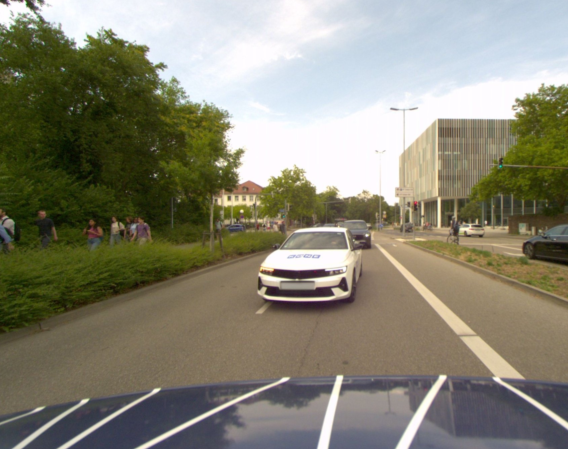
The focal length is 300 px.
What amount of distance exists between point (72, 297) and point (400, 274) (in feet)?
25.0

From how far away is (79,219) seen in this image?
15005 millimetres

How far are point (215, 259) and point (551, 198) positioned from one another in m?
35.4

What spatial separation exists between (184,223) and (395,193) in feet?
58.6

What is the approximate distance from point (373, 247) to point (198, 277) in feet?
38.5

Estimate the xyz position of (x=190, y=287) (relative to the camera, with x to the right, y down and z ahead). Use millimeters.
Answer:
(-2349, 1672, 8792)

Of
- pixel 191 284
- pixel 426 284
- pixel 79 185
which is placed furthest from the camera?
pixel 79 185

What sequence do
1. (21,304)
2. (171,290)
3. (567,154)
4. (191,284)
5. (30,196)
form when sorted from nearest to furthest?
1. (21,304)
2. (171,290)
3. (191,284)
4. (30,196)
5. (567,154)

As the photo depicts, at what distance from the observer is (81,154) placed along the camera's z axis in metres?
18.3

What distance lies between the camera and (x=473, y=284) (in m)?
6.76

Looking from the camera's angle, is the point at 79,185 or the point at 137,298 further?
the point at 79,185

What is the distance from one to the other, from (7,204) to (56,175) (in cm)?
421

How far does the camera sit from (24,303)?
5295mm

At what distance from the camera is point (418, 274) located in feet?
28.3

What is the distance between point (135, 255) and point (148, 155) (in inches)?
465

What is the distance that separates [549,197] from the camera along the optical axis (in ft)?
91.6

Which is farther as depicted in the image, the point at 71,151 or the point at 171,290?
the point at 71,151

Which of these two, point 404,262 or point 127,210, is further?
point 127,210

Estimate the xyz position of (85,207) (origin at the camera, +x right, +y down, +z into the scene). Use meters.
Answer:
(-8.19, -0.71, 14.94)

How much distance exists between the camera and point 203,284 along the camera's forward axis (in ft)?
29.6

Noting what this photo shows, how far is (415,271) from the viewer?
9.02 metres

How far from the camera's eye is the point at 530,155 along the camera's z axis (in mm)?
24258

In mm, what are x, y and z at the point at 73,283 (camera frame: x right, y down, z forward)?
(-3527, 1015, 6100)
